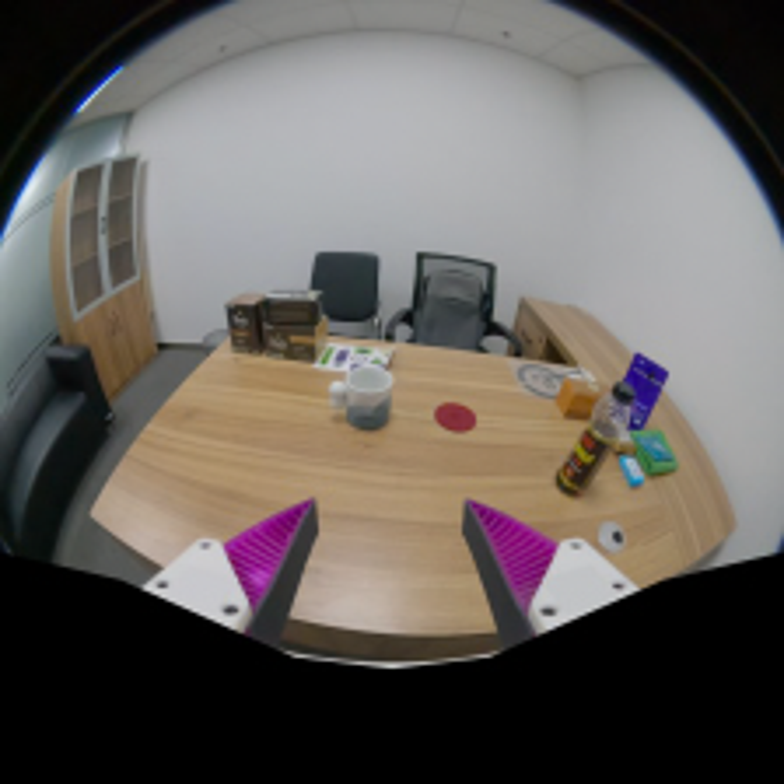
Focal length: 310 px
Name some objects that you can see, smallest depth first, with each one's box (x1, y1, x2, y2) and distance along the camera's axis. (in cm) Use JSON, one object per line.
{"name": "plastic drink bottle", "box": [556, 382, 634, 497], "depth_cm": 38.5}
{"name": "small blue and white box", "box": [620, 455, 644, 486], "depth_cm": 50.5}
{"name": "white and gray mug", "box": [329, 364, 392, 430], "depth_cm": 53.3}
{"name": "purple package", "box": [623, 354, 668, 430], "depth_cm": 59.4}
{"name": "orange box", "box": [556, 378, 602, 420], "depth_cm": 63.2}
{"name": "red round coaster", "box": [434, 402, 476, 434], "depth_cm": 64.0}
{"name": "brown cardboard box", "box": [262, 290, 322, 326], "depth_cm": 69.1}
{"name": "brown cardboard box", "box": [224, 294, 262, 354], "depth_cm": 70.0}
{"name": "brown cardboard box", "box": [262, 315, 329, 364], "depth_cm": 74.2}
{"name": "black office chair", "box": [385, 252, 522, 357], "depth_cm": 137.0}
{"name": "black office chair", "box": [312, 252, 382, 340], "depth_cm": 160.5}

